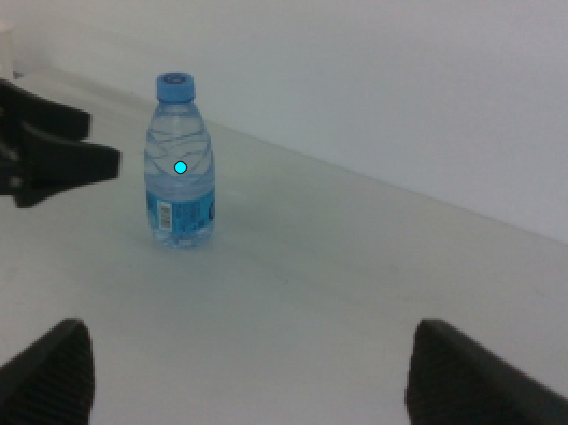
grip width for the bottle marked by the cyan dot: 61 mm.
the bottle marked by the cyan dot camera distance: 459 mm.
